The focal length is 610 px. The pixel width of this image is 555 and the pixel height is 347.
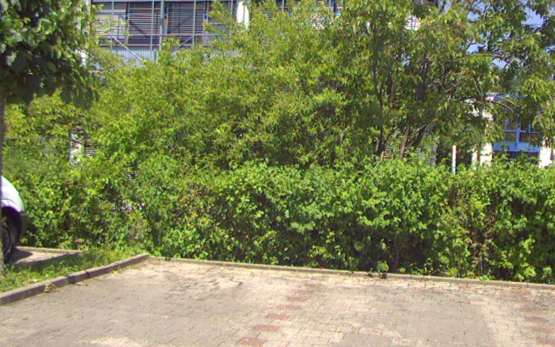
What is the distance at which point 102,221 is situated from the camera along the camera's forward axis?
9.26 meters

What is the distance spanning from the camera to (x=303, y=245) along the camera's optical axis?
8.53 metres

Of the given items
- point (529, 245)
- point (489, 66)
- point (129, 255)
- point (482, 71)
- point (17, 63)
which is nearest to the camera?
point (17, 63)

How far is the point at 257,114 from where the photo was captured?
8885 millimetres

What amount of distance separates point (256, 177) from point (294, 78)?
198 cm

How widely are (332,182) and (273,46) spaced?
247 centimetres

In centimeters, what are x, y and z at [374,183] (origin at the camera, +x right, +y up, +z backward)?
(129, -12, -806)

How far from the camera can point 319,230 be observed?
333 inches

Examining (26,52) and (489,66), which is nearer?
(26,52)

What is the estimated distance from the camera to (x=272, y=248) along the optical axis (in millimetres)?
8689

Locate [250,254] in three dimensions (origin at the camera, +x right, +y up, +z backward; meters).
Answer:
(-0.39, -1.11, -8.78)

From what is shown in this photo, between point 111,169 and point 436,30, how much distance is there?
5542mm

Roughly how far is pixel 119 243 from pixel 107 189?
98cm

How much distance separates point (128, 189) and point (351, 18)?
4.09m

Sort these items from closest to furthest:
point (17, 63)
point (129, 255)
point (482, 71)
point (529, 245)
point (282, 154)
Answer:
point (17, 63) → point (529, 245) → point (129, 255) → point (282, 154) → point (482, 71)

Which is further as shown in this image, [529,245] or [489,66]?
[489,66]

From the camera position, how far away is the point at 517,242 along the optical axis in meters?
7.73

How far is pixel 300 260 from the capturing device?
851cm

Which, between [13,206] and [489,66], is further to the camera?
[489,66]

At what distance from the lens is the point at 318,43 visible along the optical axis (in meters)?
9.52

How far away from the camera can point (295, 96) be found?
8927 mm

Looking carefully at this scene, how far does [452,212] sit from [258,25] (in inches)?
155

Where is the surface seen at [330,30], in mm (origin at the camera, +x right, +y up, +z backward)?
(828, 2145, -9543)
